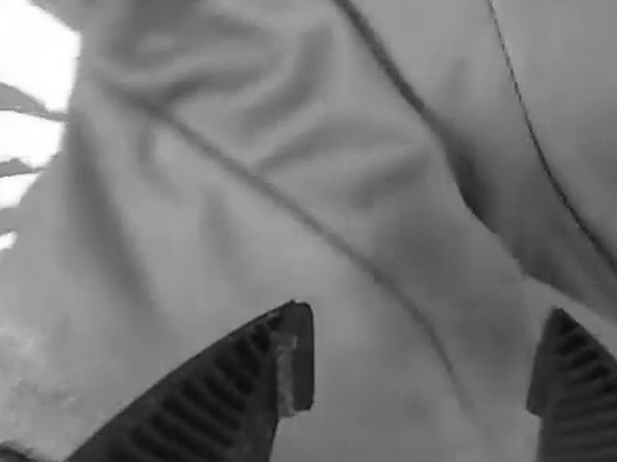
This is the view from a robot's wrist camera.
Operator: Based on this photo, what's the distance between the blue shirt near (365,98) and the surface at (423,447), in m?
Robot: roughly 0.095 metres
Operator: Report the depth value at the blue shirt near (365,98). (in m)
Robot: Roughly 0.159 metres.
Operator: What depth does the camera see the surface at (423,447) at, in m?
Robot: It's 0.191 metres away.
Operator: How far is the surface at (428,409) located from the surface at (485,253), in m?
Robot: My estimate is 0.046 metres.
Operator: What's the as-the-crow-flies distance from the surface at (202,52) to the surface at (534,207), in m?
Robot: Around 0.085 metres, point to point.
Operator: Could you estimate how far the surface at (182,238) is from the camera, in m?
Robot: I'd estimate 0.174 metres.
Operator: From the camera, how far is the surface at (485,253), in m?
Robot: Roughly 0.171 metres.
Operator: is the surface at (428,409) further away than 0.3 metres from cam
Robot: no
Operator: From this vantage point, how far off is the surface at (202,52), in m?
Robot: About 0.157 metres.
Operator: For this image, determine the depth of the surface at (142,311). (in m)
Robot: Its depth is about 0.182 metres.
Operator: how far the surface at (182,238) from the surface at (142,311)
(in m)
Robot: Around 0.023 metres, point to point.
